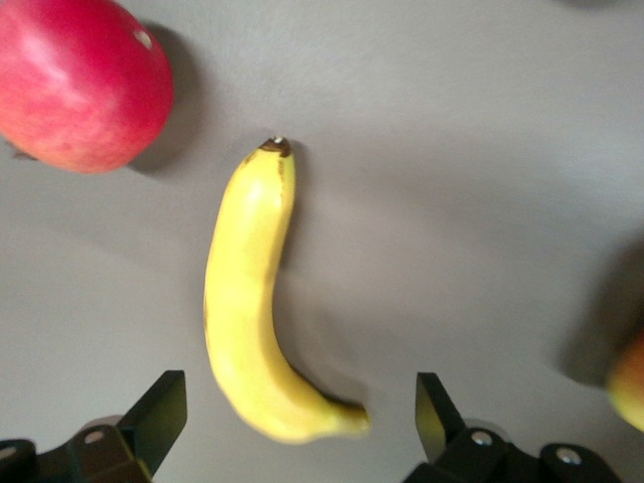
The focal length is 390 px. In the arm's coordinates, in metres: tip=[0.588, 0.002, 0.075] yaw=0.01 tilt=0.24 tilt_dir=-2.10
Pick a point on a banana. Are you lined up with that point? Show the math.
Banana: pixel (276, 401)
Going straight down, the gripper lands at: (324, 307)
Gap right in the image ≈ -0.026 m
Gap up in the image ≈ -0.048 m
Image right, in the arm's axes = (cos(yaw), sin(yaw)) = (cos(0.01), sin(0.01)) = (1.000, 0.010)
Image up, in the arm's axes = (-sin(yaw), cos(yaw)) = (-0.010, 1.000)
Move = gap right × image right + gap up × image up = -0.026 × (1.000, 0.010) + (-0.048) × (-0.010, 1.000) = (-0.026, -0.048) m
Target = tip + move = (0.588, 0.002) + (-0.026, -0.048) = (0.562, -0.046) m
Length of the move = √((-0.026)² + (-0.048)²) = 0.055 m
Lined up (within 0.02 m)? 0.055 ≥ 0.02, so no
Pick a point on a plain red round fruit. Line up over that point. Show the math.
Plain red round fruit: pixel (86, 74)
Going straight down, the gripper lands at: (324, 307)
Gap right in the image ≈ -0.084 m
Gap up in the image ≈ 0.130 m
Image right, in the arm's axes = (cos(yaw), sin(yaw)) = (cos(0.01), sin(0.01)) = (1.000, 0.010)
Image up, in the arm's axes = (-sin(yaw), cos(yaw)) = (-0.010, 1.000)
Move = gap right × image right + gap up × image up = -0.084 × (1.000, 0.010) + 0.130 × (-0.010, 1.000) = (-0.085, 0.129) m
Target = tip + move = (0.588, 0.002) + (-0.085, 0.129) = (0.503, 0.131) m
Length of the move = √((-0.085)² + 0.129²) = 0.154 m
Already lined up (within 0.02 m)? 0.154 ≥ 0.02, so no
